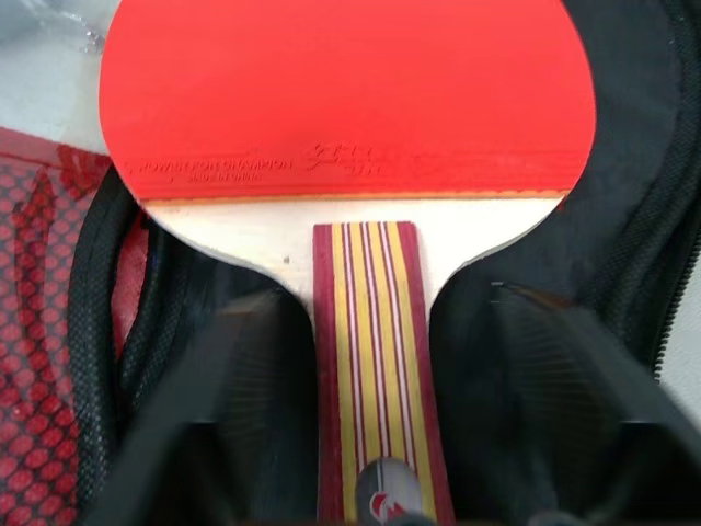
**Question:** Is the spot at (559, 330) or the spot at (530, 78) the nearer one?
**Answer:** the spot at (559, 330)

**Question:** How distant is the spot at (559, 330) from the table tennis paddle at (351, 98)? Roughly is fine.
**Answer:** 78 millimetres

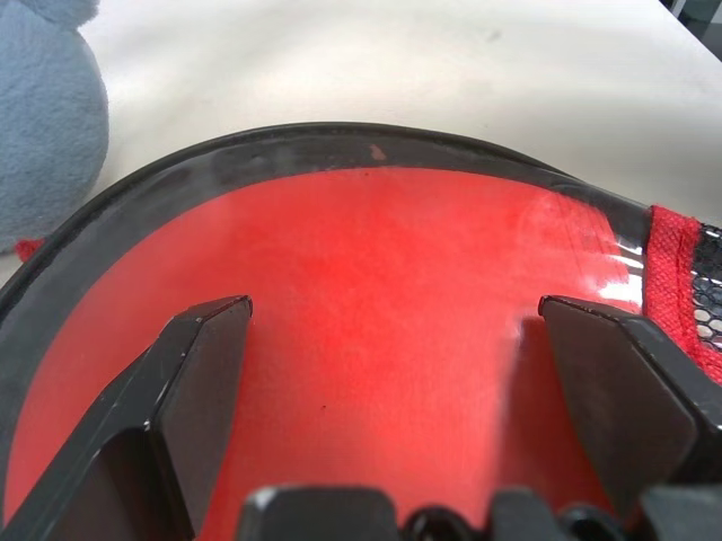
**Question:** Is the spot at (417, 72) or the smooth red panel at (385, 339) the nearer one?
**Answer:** the smooth red panel at (385, 339)

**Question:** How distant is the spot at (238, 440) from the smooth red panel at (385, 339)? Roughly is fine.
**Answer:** 40 millimetres

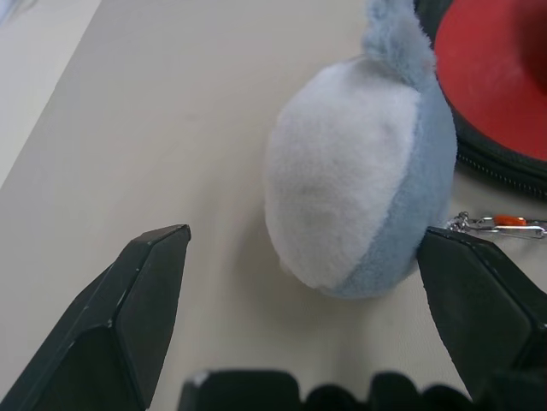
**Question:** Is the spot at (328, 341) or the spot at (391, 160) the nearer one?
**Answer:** the spot at (391, 160)

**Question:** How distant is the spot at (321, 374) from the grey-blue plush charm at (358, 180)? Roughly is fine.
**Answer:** 75 millimetres

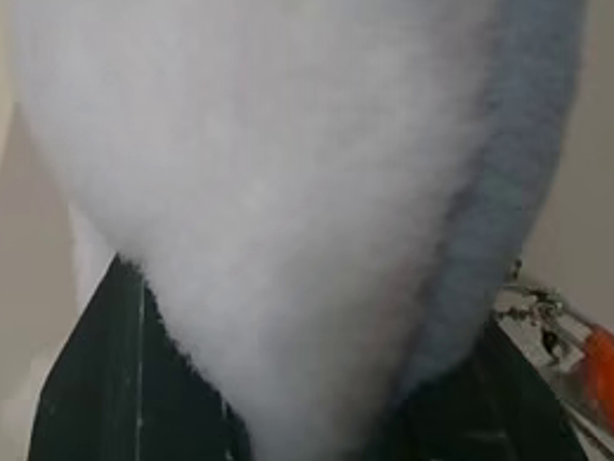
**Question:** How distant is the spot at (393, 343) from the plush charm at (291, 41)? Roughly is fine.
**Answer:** 21 millimetres

